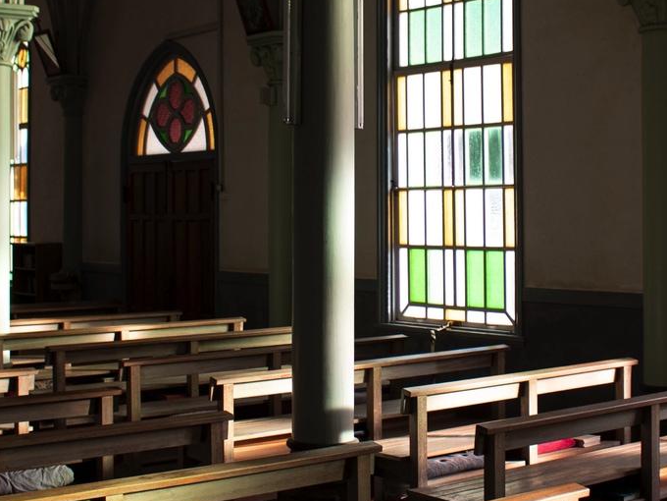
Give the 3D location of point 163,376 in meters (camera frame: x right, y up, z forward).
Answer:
(-0.90, -0.67, 6.22)

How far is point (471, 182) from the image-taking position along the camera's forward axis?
9.66m

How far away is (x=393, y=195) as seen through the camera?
10349mm

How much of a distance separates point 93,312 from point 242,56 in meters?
3.18

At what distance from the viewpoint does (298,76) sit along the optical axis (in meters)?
5.35

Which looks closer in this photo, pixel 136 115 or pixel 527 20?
pixel 527 20

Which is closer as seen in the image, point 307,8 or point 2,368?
point 307,8

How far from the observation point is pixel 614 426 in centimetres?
480

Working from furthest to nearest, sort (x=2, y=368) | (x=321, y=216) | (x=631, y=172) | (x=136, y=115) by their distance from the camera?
(x=136, y=115)
(x=631, y=172)
(x=2, y=368)
(x=321, y=216)

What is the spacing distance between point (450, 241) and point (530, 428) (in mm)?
5422

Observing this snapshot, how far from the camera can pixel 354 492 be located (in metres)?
3.92

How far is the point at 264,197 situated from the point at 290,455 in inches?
324

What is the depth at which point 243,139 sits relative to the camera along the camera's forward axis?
479 inches

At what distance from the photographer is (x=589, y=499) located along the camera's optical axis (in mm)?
5070

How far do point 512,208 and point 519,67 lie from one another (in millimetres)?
1153

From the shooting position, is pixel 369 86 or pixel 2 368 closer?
pixel 2 368

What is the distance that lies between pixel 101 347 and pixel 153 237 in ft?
21.7

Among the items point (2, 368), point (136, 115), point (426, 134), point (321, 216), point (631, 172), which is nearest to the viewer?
point (321, 216)

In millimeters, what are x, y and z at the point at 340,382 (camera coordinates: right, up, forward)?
(37, -603, 5327)

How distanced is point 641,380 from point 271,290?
3.74 metres

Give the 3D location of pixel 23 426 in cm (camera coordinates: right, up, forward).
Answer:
(-204, -115, 777)

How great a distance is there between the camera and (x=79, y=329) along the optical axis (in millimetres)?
8726

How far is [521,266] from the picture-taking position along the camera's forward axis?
9.09 meters
